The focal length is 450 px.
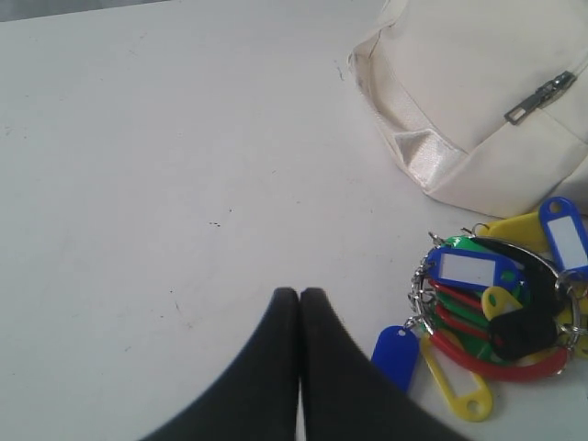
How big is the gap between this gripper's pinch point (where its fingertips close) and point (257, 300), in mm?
162

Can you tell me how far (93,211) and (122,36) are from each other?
1.018 feet

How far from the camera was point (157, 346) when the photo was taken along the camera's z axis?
261 millimetres

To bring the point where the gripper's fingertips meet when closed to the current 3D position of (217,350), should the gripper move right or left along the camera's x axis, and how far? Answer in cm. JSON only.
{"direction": "left", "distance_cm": 4.4}

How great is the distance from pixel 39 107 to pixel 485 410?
1.529 feet

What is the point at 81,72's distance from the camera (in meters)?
0.51

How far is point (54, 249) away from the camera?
0.32m

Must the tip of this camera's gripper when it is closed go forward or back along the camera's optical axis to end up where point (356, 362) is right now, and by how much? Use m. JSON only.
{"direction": "back", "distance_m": 0.039}

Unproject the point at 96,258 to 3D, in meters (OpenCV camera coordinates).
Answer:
(-0.134, 0.040, 0.312)

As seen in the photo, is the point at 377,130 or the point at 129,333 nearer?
the point at 129,333

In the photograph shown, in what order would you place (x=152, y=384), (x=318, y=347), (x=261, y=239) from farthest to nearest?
1. (x=261, y=239)
2. (x=152, y=384)
3. (x=318, y=347)

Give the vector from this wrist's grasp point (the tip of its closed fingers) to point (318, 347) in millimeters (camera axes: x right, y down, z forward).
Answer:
(3, -4, -33)

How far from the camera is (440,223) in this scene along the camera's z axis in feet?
1.01

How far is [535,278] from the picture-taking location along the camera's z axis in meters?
0.25

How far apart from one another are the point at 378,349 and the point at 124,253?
0.598 ft

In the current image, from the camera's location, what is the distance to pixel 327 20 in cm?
54.7

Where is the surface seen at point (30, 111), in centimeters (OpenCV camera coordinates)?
(-26.2, -8.8, 45.7)

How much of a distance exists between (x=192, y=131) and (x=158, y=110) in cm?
5.5

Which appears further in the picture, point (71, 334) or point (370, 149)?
point (370, 149)

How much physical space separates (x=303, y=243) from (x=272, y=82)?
0.711 feet

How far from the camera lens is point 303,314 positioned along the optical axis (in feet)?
0.33

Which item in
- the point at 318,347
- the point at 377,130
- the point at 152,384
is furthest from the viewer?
the point at 377,130

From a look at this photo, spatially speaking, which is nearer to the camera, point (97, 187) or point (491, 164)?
point (491, 164)

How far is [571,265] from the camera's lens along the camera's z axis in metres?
0.25

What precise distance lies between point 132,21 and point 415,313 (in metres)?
0.53

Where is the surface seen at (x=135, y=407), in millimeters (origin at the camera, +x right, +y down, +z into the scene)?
(-82, 108, 238)

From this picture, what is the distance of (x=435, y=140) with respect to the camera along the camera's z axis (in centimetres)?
30.7
